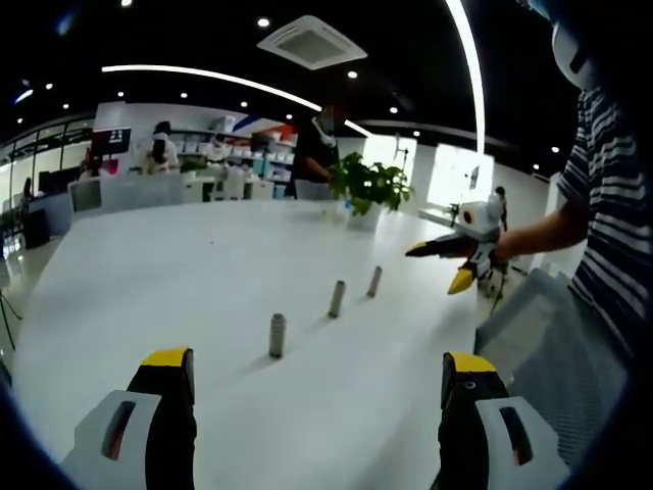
Find the real distance, not the image one, between the spot at pixel x=420, y=316 and the spot at pixel x=295, y=185. Write numbers in words.
One hundred thirty-nine centimetres
does the spot at pixel x=420, y=316 sit further than 10 centimetres away from the lens
Answer yes or no.
Yes
Please give distance of the spot at pixel x=488, y=213 from the spot at pixel x=475, y=315. Write numbers in words.
Twenty-two centimetres
How much distance separates the camera from the spot at pixel x=264, y=117? Write numbers in words.
Four hundred thirty-two centimetres
need distance the spot at pixel x=396, y=85 to the spot at pixel x=264, y=117
Write numbers in words.
Three hundred twelve centimetres
Estimate the camera's range to the spot at pixel x=475, y=315. Write numbers in words.
Thirty-five centimetres
which is deeper the spot at pixel x=396, y=85 or the spot at pixel x=488, y=213
The spot at pixel x=396, y=85
